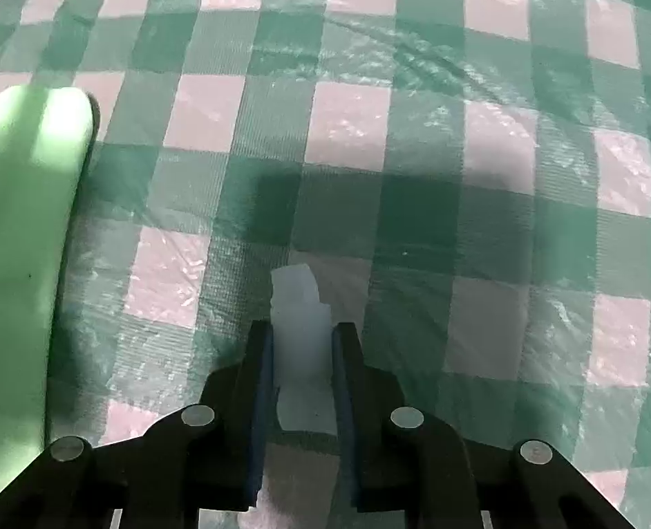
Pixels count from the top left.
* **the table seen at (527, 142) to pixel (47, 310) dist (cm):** 20
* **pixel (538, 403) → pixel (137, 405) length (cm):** 15
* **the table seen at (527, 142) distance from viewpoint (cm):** 15
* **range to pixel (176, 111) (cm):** 16
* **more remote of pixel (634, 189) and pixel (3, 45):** pixel (3, 45)
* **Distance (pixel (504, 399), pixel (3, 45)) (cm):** 30
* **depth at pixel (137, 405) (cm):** 14
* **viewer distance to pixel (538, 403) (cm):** 13
